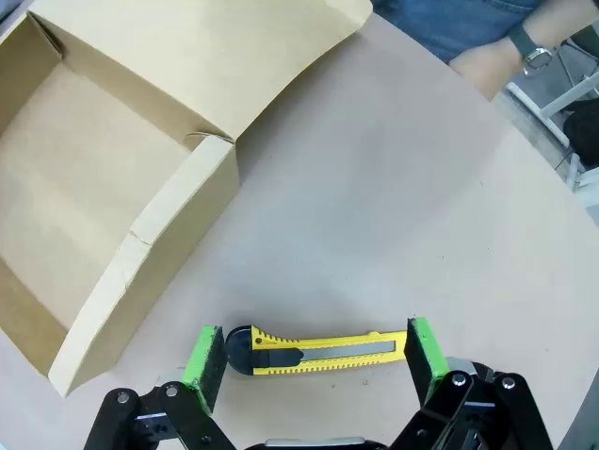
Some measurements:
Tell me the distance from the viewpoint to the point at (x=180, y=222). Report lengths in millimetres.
Roughly 185 mm.

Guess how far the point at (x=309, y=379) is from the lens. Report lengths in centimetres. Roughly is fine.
Roughly 24 cm.

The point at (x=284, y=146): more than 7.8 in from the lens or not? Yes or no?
Yes.

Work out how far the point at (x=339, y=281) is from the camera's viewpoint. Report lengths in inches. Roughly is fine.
Roughly 10 in.

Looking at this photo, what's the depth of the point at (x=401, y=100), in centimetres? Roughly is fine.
Roughly 30 cm.

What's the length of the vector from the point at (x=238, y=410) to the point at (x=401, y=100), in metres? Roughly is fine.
Roughly 0.30 m.

